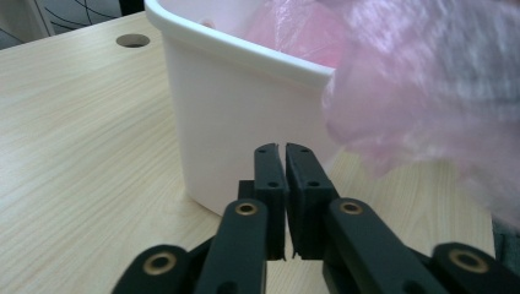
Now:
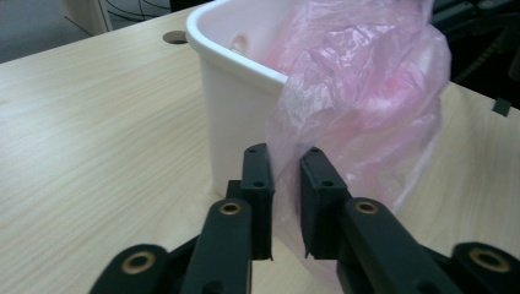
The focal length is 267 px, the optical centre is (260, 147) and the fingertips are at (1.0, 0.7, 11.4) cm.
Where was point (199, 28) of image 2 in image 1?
[161, 4]
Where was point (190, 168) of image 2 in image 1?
[158, 176]
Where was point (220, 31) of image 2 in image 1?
[186, 12]
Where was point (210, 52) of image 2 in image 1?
[178, 27]
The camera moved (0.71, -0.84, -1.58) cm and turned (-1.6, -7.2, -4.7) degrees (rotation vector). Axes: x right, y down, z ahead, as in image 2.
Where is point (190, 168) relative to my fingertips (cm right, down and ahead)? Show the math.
Match in image 1: (158, 176)
Lens distortion: small
Without the rotation = (158, 176) rotated by (1.6, 7.2, 4.7) degrees = (193, 161)
Shift in y = 161 - 168 = -7 px, too small to triangulate
Estimated depth: about 27.2 cm
Right of the camera = (x - centre x) * depth / focal length = (190 - 260) * 27.2 / 267 = -7.1 cm
Down from the camera = (y - centre y) * depth / focal length = (168 - 147) * 27.2 / 267 = 2.1 cm
Offset = (right, down, depth) - fingertips = (-7.1, 2.1, 27.2) - (1.0, 0.7, 11.4) = (-8.1, 1.4, 15.8) cm
Between the fingers? no
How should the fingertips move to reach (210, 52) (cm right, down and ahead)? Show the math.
Match in image 1: (178, 27)
Lens distortion: small
Without the rotation = (178, 27) rotated by (1.6, 7.2, 4.7) degrees = (223, 17)
Shift in y = 17 - 52 = -35 px
Pixels from centre = 17 - 147 = -130 px
Depth = (focal length * move down - pixels from centre * move ahead) / shift = (267 * (-0.84) - (-130) * (-1.58)) / (-35) = (-224.28 - 205.4) / (-35) = -429.68 / (-35) = 12.3 cm
Right of the camera = (x - centre x) * depth / focal length = (210 - 260) * 12.3 / 267 = -2.3 cm
Down from the camera = (y - centre y) * depth / focal length = (52 - 147) * 12.3 / 267 = -4.4 cm
Offset = (right, down, depth) - fingertips = (-2.3, -4.4, 12.3) - (1.0, 0.7, 11.4) = (-3.3, -5.1, 0.9) cm
Between the fingers? no
